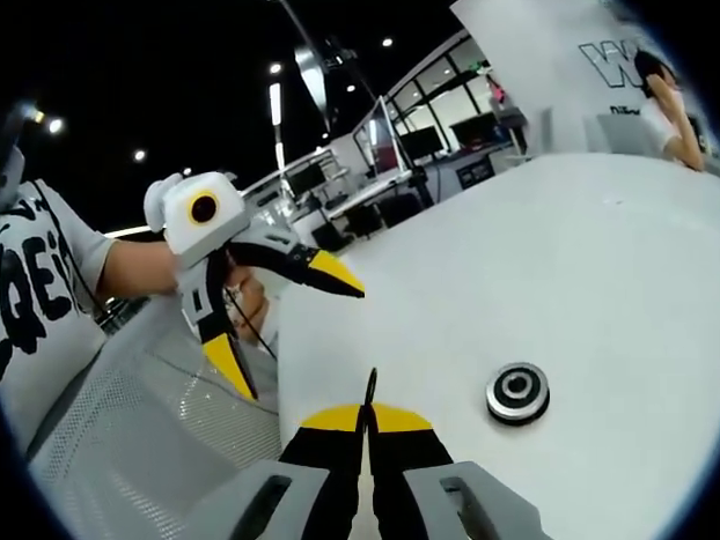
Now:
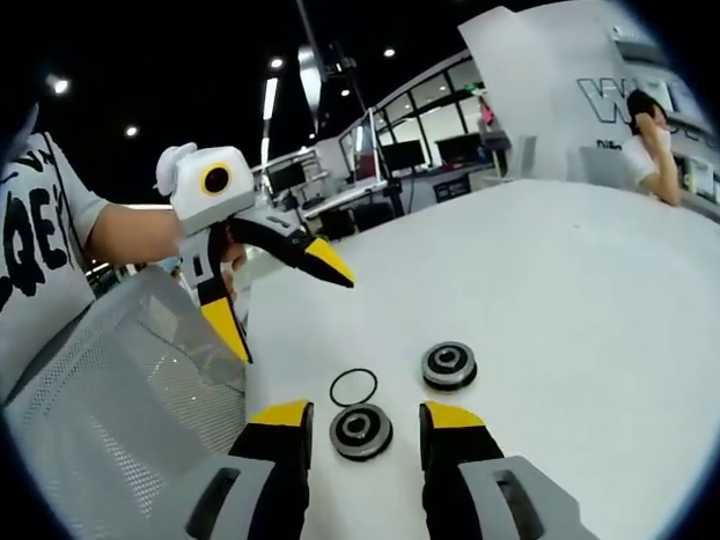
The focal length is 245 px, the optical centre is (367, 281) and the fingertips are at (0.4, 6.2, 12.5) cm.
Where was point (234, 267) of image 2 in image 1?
[242, 290]
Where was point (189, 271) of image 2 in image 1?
[189, 306]
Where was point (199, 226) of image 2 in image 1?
[196, 257]
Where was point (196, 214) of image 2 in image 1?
[190, 247]
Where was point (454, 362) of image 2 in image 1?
[526, 392]
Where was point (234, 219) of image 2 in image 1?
[231, 243]
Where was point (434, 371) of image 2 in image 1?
[502, 404]
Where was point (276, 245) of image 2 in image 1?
[279, 263]
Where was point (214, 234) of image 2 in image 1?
[212, 263]
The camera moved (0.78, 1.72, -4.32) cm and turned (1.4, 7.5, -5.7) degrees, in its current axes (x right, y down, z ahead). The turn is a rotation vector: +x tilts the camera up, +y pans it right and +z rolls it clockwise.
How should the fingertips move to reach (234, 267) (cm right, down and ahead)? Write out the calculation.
In image 1: (242, 290)
Lens distortion: too large to triangulate
Depth by eye ≈ 25.4 cm
Right of the camera ≈ -15.4 cm
Down from the camera ≈ -1.6 cm
Offset = (right, down, depth) - fingertips = (-15.4, -1.6, 25.4) - (0.4, 6.2, 12.5) = (-15.8, -7.8, 12.9) cm
Between the fingers? no
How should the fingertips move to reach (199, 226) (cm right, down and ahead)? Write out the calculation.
In image 1: (196, 257)
Lens distortion: too large to triangulate
Depth by eye ≈ 17.6 cm
Right of the camera ≈ -14.9 cm
Down from the camera ≈ -4.9 cm
Offset = (right, down, depth) - fingertips = (-14.9, -4.9, 17.6) - (0.4, 6.2, 12.5) = (-15.3, -11.1, 5.1) cm
Between the fingers? no
